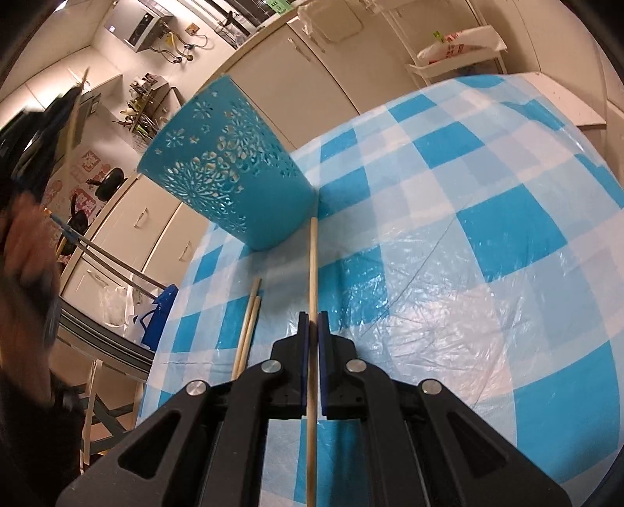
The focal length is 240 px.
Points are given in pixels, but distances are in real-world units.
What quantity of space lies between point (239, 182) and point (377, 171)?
0.129 metres

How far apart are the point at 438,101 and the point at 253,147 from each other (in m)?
0.227

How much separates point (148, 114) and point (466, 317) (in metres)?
2.189

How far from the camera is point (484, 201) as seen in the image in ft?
0.406

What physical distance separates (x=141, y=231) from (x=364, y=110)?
4.274 ft

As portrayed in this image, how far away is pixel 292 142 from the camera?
1.124 metres

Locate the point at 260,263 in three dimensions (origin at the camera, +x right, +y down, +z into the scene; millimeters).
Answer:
(-56, 3, 248)

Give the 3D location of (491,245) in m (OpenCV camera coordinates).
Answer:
(0.101, -0.009, 0.108)

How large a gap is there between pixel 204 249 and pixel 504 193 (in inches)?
16.27

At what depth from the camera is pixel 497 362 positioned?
77 millimetres

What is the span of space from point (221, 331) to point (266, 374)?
0.558 feet

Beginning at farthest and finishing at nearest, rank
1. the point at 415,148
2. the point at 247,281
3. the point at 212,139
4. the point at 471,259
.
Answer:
the point at 247,281
the point at 415,148
the point at 212,139
the point at 471,259

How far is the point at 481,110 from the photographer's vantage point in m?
0.162

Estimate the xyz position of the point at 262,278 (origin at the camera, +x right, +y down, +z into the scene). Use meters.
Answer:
(-0.050, 0.017, 0.231)

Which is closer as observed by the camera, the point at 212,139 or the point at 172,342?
the point at 212,139

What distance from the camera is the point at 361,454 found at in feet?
0.295

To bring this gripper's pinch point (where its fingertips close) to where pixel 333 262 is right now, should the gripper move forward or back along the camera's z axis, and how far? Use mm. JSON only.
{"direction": "forward", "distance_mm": 54}

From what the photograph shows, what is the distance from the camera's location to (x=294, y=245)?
0.230m

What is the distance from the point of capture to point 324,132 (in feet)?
3.471

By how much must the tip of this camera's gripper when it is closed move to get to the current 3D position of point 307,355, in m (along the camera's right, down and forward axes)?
(-0.004, 0.002, -0.036)

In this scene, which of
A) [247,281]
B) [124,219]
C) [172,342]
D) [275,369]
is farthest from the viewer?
[124,219]

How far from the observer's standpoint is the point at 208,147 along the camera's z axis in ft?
0.529

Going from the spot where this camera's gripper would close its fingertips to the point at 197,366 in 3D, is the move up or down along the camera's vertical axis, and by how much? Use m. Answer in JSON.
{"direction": "down", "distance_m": 0.074}

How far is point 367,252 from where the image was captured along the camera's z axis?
0.168 meters

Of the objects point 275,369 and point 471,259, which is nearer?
point 275,369

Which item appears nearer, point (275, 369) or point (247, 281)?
point (275, 369)

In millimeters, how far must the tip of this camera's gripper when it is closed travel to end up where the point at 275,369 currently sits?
54
